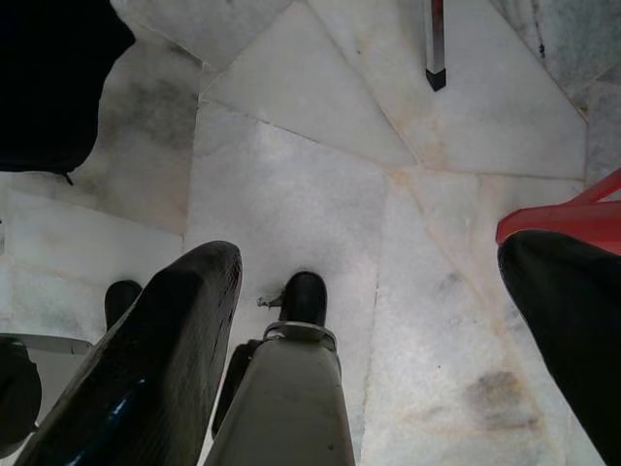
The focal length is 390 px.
In this picture, how far from the camera is point (233,119)? I need it in centimeters. Write numbers in words.
Answer:
sixty-one centimetres
Could you figure out which of point (455,210) and point (179,340) is farther away?
Answer:
point (455,210)
If I'm looking through this camera, how far away is point (472,89)? I need it in centimeters. Write numbers in words.
Answer:
sixty-one centimetres
Tell me the distance from the viewpoint to point (110,248). I need it in centimeters. Write numbers in words.
Answer:
sixty-two centimetres
How far is point (324,61) from where the picture was taken? I need it in centimeters. Write numbers in words.
Answer:
sixty-one centimetres
